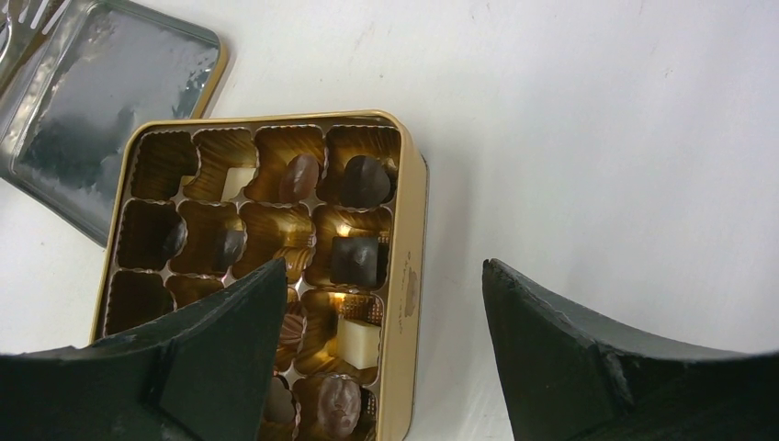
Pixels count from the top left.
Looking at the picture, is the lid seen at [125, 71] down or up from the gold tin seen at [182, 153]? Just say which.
up

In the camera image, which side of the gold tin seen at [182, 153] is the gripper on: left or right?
right

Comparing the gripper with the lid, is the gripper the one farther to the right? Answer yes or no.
Yes.

